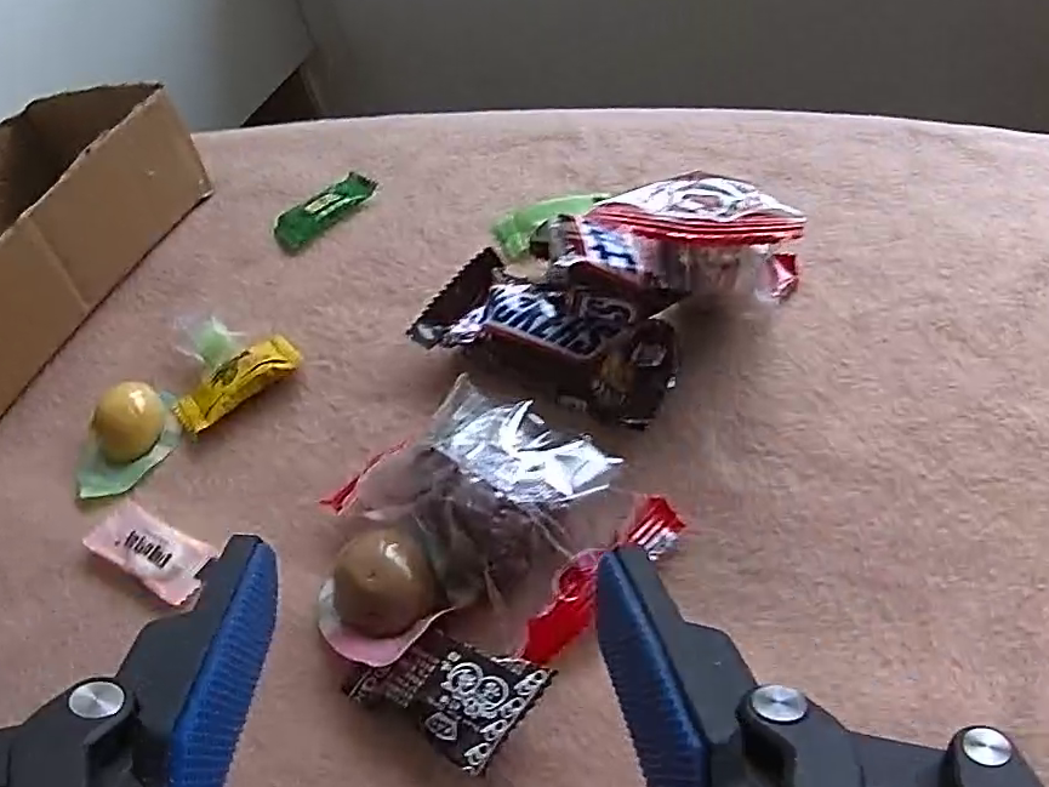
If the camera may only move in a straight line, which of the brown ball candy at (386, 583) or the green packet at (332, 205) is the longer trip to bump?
the green packet

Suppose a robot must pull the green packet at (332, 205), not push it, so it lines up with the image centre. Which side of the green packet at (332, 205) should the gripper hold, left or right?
right

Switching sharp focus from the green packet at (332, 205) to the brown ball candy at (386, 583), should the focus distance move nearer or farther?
nearer

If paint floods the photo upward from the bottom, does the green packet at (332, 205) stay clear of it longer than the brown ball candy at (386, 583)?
yes

